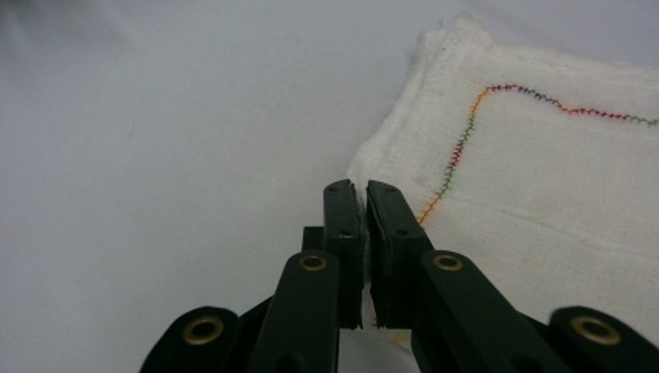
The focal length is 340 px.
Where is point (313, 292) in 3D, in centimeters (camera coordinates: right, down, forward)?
(-0.3, 1.9, 6.2)

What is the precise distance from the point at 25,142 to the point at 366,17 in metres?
0.195

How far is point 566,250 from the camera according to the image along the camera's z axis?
87mm

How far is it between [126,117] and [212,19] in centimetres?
8.2

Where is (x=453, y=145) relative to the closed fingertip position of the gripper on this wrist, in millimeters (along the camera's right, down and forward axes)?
(34, -21, 3)

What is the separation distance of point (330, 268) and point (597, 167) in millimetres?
86

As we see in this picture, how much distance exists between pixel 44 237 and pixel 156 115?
0.242ft

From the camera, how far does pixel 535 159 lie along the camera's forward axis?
0.102 metres

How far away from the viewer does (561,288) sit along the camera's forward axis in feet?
0.275

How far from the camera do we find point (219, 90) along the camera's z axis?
0.585 feet

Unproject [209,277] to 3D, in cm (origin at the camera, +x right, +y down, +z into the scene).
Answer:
(-4.7, 3.6, 13.2)

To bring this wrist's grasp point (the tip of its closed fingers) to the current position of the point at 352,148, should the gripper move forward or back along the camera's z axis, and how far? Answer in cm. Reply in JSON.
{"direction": "forward", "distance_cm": 4.2}

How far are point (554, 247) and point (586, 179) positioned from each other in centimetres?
2.4

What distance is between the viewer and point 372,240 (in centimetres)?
8.9

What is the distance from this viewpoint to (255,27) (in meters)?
0.201

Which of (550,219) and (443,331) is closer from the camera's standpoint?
(443,331)

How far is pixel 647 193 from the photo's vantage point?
9.2 cm

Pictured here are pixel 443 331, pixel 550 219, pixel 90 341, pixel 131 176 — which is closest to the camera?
pixel 443 331

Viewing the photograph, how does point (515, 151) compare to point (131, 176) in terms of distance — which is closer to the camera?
point (515, 151)

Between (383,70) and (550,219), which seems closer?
(550,219)

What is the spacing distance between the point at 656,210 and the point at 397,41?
138 mm

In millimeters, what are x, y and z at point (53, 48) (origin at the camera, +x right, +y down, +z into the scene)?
(-171, -85, 208)

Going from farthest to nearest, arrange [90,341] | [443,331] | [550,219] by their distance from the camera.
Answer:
1. [90,341]
2. [550,219]
3. [443,331]

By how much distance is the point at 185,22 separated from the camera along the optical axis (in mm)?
209

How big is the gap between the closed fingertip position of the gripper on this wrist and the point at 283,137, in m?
0.064

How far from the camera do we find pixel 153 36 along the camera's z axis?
0.205m

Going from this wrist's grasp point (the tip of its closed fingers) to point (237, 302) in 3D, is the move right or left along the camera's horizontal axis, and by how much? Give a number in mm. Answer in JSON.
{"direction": "left", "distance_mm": 43}
